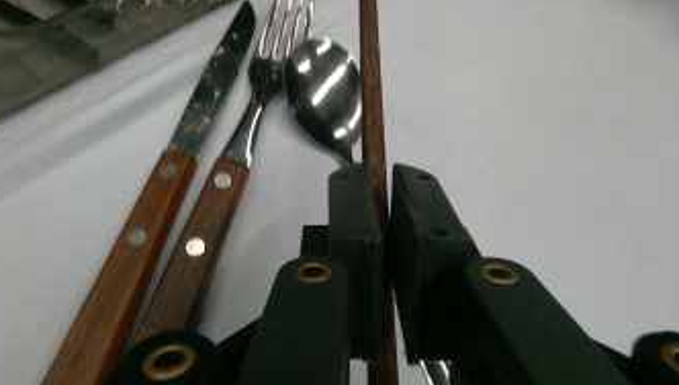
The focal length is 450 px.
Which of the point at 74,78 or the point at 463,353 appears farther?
the point at 74,78

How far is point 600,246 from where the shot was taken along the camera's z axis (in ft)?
0.589

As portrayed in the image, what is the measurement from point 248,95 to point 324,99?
36 mm

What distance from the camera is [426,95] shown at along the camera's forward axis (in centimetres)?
21.1

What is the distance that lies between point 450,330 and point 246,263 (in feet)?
0.302

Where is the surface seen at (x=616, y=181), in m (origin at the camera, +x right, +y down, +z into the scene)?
(0.125, -0.005, 0.199)

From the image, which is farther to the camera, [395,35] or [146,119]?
[395,35]

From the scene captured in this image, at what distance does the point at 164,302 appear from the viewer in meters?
0.135

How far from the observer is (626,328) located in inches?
6.40

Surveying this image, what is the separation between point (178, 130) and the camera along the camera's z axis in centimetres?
17.5

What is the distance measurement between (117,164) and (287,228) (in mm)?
70

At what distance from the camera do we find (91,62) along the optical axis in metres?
0.185

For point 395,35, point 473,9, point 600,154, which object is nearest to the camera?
point 600,154

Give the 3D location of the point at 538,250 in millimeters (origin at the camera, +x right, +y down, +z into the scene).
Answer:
(78, 23, 175)

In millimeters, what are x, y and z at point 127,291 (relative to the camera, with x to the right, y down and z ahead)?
(-63, 30, 134)

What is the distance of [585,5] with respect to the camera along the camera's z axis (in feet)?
0.894

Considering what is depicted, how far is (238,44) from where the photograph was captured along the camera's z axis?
208 millimetres

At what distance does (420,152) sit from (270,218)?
0.071 m

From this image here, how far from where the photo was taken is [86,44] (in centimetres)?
17.8

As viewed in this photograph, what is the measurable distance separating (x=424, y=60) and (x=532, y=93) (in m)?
0.057

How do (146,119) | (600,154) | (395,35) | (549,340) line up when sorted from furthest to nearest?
(395,35) > (600,154) > (146,119) > (549,340)

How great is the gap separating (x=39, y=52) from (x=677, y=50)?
331 mm

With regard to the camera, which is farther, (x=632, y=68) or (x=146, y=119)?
(x=632, y=68)
